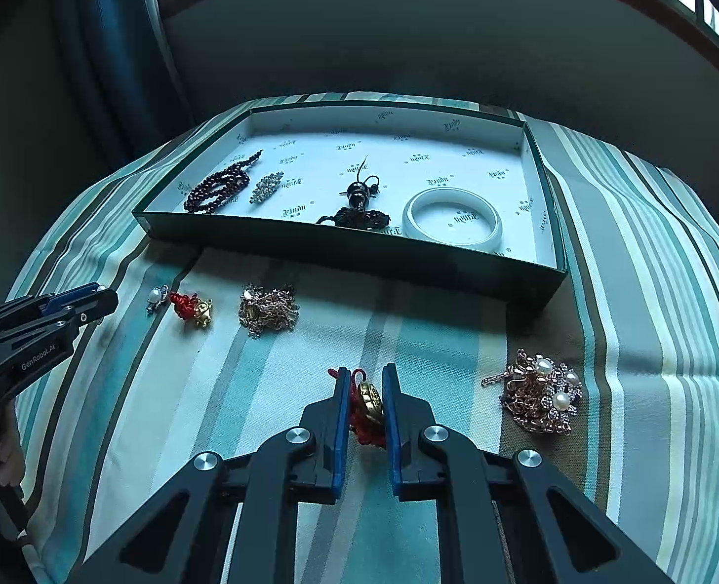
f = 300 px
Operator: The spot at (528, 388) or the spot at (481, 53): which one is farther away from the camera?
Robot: The spot at (481, 53).
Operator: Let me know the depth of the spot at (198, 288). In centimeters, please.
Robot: 18.8 centimetres.
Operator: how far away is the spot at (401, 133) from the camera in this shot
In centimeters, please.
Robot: 28.9 centimetres.
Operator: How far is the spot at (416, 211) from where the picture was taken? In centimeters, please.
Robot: 20.4 centimetres.
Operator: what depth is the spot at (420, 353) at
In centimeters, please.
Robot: 14.7 centimetres.
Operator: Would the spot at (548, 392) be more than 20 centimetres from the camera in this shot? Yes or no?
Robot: No.
